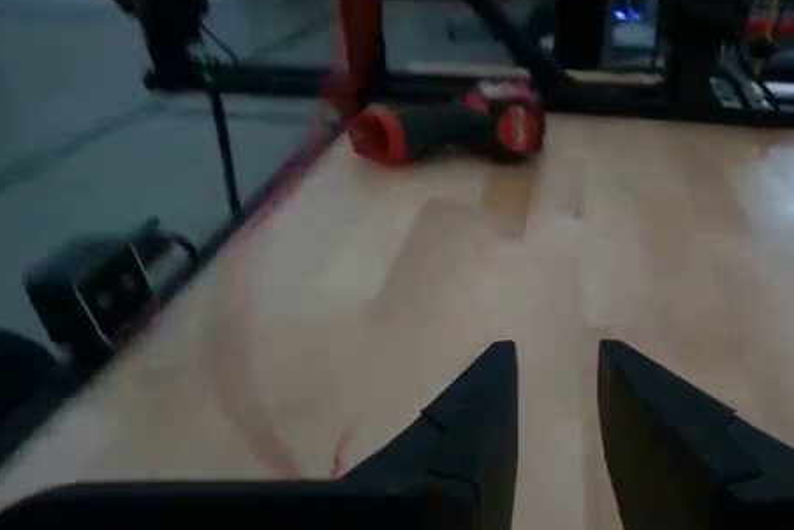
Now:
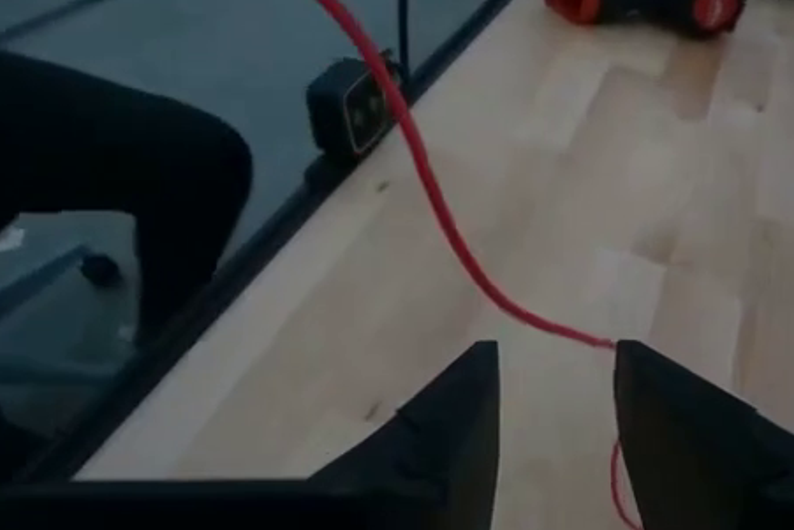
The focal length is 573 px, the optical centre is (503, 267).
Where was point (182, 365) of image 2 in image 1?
out of view
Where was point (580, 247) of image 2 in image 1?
[393, 403]
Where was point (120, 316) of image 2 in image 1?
out of view
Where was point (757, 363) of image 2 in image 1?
[615, 502]
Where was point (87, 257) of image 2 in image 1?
out of view
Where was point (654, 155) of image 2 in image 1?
[475, 283]
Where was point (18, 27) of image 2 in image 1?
out of view
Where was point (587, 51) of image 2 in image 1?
[400, 191]
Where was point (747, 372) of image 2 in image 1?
[604, 517]
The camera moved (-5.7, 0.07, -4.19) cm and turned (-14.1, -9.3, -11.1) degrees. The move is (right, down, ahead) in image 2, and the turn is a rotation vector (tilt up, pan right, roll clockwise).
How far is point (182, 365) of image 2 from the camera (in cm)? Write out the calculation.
In image 1: out of view, so can't triangulate
Depth: about 26.3 cm
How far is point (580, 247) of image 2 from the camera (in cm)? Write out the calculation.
In image 1: (393, 403)
Lens distortion: small
Corrected for the turn = (393, 403) rotated by (14.1, 9.3, 11.1) degrees = (479, 245)
Disparity in x = 479 - 580 = -101 px
Pixels from centre = 479 - 503 = -24 px
Depth = (focal length * move right - pixels from centre * move ahead) / disparity = (573 * (-5.7) - (-24) * (-4.19)) / (-101) = (-3266.1 - 100.56) / (-101) = -3366.66 / (-101) = 33.3 cm
